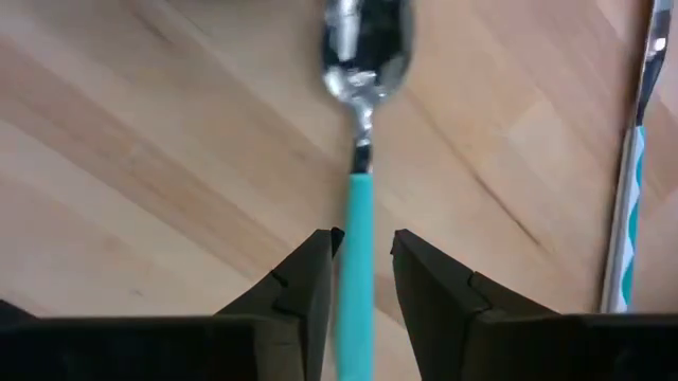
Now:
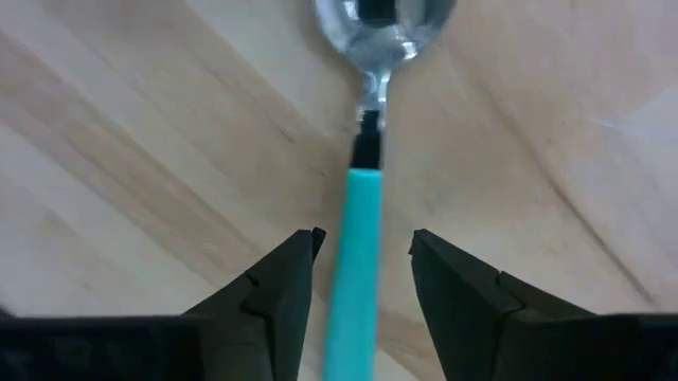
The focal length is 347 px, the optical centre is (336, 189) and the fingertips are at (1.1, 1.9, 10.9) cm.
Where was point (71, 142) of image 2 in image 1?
[132, 173]
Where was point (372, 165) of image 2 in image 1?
[364, 170]
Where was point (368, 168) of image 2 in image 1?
[363, 173]
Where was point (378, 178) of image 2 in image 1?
[370, 179]
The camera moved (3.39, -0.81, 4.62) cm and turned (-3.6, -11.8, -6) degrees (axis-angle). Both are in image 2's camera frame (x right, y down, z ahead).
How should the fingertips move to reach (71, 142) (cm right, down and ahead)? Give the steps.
Same point in image 1: (132, 173)
Lens distortion: small
With the camera's turn undone = (132, 173) rotated by (3.6, 11.8, 6) degrees = (221, 137)
Parallax in x = 221 − 71 = 150 px
Pixels from centre = 221 − 336 = -115 px
Depth = (focal length × move right − pixels from centre × move ahead) / parallax = (347 × 3.39 − (-115) × 4.62) / 150 = (1176.33 − (-531.3)) / 150 = 1707.63 / 150 = 11.4 cm
Right of the camera = (x − centre x) × depth / focal length = (71 − 336) × 11.4 / 347 = -8.7 cm
Down from the camera = (y − centre y) × depth / focal length = (142 − 189) × 11.4 / 347 = -1.5 cm
From the fingertips = (right, down, depth) − fingertips = (-8.7, -1.5, 11.4) − (1.1, 1.9, 10.9) = (-9.8, -3.4, 0.5) cm
Between the fingers? no
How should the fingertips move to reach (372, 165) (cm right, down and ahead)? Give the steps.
Same point in image 1: (364, 170)
Lens distortion: small
With the camera's turn undone = (364, 170) rotated by (3.6, 11.8, 6) degrees = (442, 154)
Parallax in x = 442 − 372 = 70 px
Pixels from centre = 442 − 336 = 106 px
Depth = (focal length × move right − pixels from centre × move ahead) / parallax = (347 × 3.39 − 106 × 4.62) / 70 = (1176.33 − 489.72) / 70 = 686.61 / 70 = 9.8 cm
Right of the camera = (x − centre x) × depth / focal length = (372 − 336) × 9.8 / 347 = 1.0 cm
Down from the camera = (y − centre y) × depth / focal length = (165 − 189) × 9.8 / 347 = -0.7 cm
From the fingertips = (right, down, depth) − fingertips = (1.0, -0.7, 9.8) − (1.1, 1.9, 10.9) = (-0.1, -2.6, -1.1) cm
Between the fingers? no
